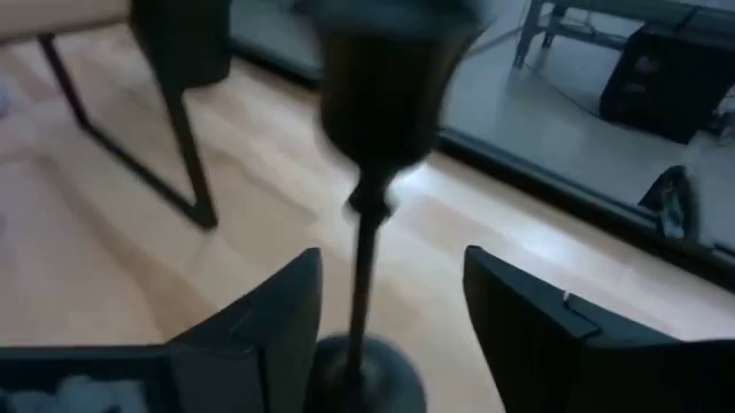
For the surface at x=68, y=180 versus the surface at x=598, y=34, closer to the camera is the surface at x=68, y=180.
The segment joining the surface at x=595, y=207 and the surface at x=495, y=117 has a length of 2104 mm.
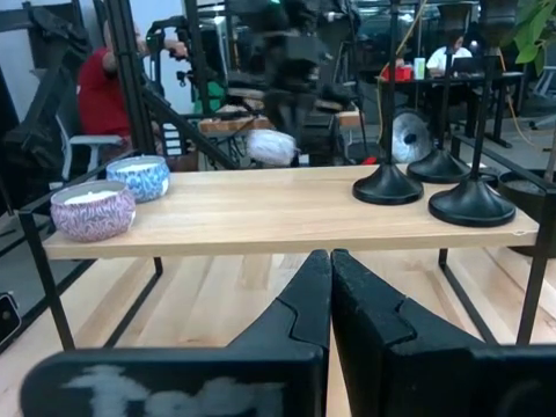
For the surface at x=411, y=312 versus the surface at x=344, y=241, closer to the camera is the surface at x=411, y=312.
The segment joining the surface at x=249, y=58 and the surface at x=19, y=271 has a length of 2253 mm.
